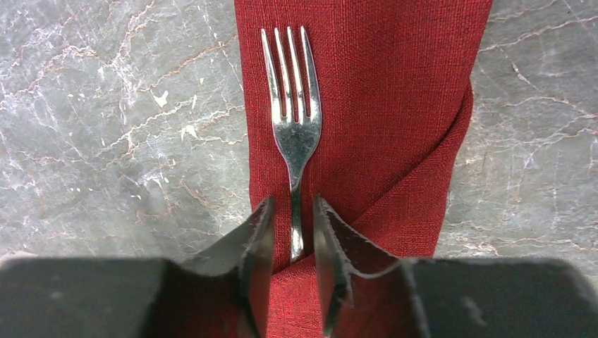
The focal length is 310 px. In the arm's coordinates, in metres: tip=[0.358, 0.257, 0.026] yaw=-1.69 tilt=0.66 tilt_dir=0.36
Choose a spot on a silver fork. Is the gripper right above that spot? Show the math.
Silver fork: at (297, 133)
Spot straight below the gripper: (294, 204)
Error right in the image ≈ 0.003 m
Error up in the image ≈ 0.036 m
Image right, in the arm's axes = (cos(yaw), sin(yaw)) = (cos(-1.69), sin(-1.69)) = (-0.119, -0.993)
Image up, in the arm's axes = (-sin(yaw), cos(yaw)) = (0.993, -0.119)
Move = error right · image right + error up · image up = 0.003 · (-0.119, -0.993) + 0.036 · (0.993, -0.119) = (0.035, -0.007) m
New position = tip + move = (0.358, 0.257) + (0.035, -0.007) = (0.393, 0.250) m
Length of the move = √(0.035² + (-0.007)²) = 0.036 m
Lined up (within 0.02 m)? 0.036 ≥ 0.02, so no
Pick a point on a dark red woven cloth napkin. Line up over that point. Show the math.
Dark red woven cloth napkin: at (395, 47)
Spot straight below the gripper: (294, 204)
Error right in the image ≈ 0.041 m
Error up in the image ≈ 0.070 m
Image right, in the arm's axes = (cos(yaw), sin(yaw)) = (cos(-1.69), sin(-1.69)) = (-0.119, -0.993)
Image up, in the arm's axes = (-sin(yaw), cos(yaw)) = (0.993, -0.119)
Move = error right · image right + error up · image up = 0.041 · (-0.119, -0.993) + 0.070 · (0.993, -0.119) = (0.065, -0.049) m
New position = tip + move = (0.358, 0.257) + (0.065, -0.049) = (0.423, 0.208) m
Length of the move = √(0.065² + (-0.049)²) = 0.081 m
Lined up already (within 0.02 m)? 0.081 ≥ 0.02, so no
